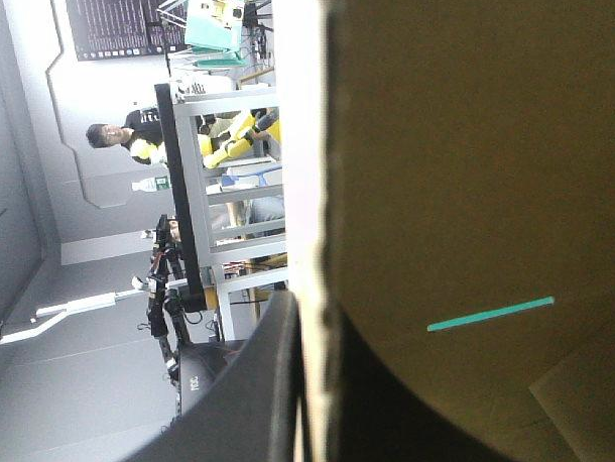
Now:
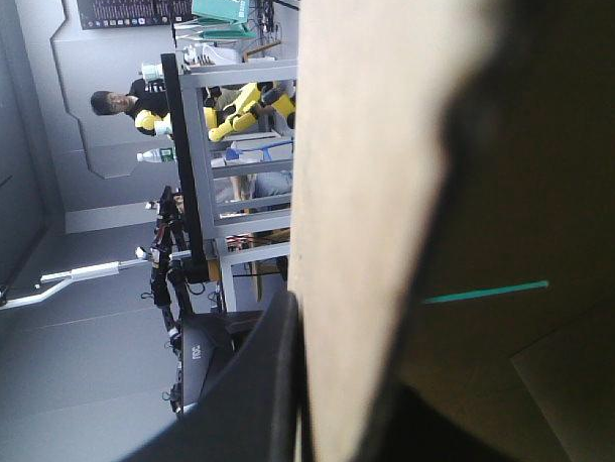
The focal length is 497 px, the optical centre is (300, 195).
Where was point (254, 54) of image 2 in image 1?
[248, 81]
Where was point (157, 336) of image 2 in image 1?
[155, 368]
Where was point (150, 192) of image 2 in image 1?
[146, 220]
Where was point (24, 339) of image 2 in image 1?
[19, 375]
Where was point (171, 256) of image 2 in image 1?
[168, 285]
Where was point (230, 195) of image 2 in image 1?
[226, 221]
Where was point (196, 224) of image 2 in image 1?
[192, 252]
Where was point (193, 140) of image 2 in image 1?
[188, 168]
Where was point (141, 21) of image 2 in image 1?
[136, 52]
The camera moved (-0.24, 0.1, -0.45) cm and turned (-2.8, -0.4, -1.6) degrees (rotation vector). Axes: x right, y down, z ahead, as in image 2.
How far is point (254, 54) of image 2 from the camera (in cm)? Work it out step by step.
Match in image 1: (248, 81)
Lens distortion: small
Without the rotation = (248, 81) rotated by (2.8, 0.4, 1.6) degrees = (254, 54)
Parallax in x = 254 − 254 = 0 px, too small to triangulate
Depth ≈ 497.0 cm
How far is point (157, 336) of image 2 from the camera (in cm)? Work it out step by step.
Match in image 1: (155, 368)
Lens distortion: small
Without the rotation = (155, 368) rotated by (2.8, 0.4, 1.6) degrees = (157, 337)
Parallax in y = 337 − 336 = 1 px, too small to triangulate
Depth ≈ 364.7 cm
